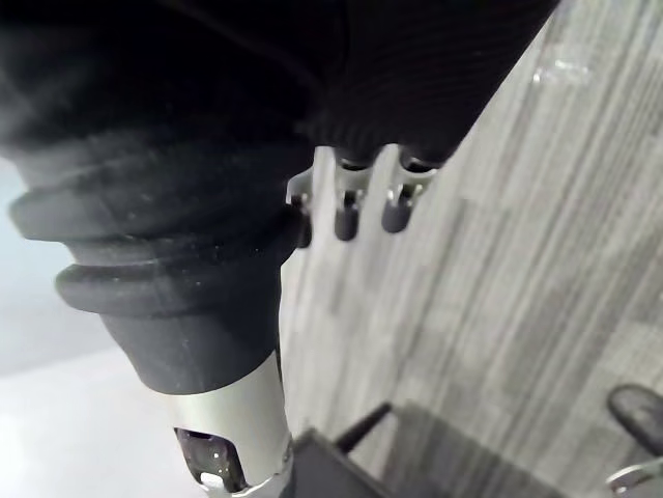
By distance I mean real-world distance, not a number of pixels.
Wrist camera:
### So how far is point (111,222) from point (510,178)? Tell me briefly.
Point (111,222) and point (510,178) are 582 mm apart.

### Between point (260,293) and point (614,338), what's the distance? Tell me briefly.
The estimated distance from point (614,338) to point (260,293) is 592 mm.

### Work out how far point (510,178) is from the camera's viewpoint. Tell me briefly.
The z-distance from the camera to point (510,178) is 503 mm.

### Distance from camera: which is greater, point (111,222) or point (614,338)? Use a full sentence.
In terms of distance to the camera, between point (111,222) and point (614,338) the larger belongs to point (614,338).

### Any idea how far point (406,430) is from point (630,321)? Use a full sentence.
Point (630,321) lies at a distance from point (406,430) of about 471 mm.

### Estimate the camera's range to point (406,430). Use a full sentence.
From the viewpoint of this photo, point (406,430) is 704 mm away.

